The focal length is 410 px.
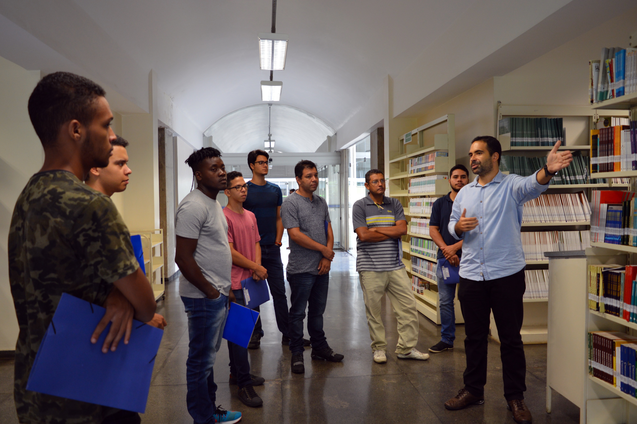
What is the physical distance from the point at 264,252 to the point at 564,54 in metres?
3.84

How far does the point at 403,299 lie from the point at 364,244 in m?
0.59

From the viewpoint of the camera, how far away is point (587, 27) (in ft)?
10.8

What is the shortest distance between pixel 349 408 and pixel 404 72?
4909mm

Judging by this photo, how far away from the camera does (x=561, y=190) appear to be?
437 cm

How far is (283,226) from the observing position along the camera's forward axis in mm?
3824

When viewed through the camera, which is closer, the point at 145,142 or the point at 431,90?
the point at 431,90

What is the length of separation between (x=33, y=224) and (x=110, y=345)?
14.7 inches

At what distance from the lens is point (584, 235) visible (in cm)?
426

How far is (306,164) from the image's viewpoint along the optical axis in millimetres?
3555

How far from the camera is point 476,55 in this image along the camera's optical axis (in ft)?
13.3

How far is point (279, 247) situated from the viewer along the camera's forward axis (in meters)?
4.14

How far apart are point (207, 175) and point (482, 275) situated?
1849mm

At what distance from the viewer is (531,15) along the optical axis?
127 inches

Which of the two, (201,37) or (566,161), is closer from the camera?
(566,161)

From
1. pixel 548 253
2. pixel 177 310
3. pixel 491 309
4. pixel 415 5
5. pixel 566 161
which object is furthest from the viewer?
pixel 177 310

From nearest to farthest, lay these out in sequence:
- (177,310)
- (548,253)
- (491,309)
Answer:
(548,253), (491,309), (177,310)

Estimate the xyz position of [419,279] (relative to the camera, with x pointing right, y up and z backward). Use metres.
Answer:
(1.37, -0.92, -5.54)

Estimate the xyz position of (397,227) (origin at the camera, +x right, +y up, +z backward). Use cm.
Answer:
(69, -13, -357)

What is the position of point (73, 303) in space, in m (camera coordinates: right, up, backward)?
(-0.61, -0.23, -1.03)

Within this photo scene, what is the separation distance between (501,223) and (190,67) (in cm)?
601

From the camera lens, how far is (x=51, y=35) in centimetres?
343

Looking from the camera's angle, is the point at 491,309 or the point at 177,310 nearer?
the point at 491,309
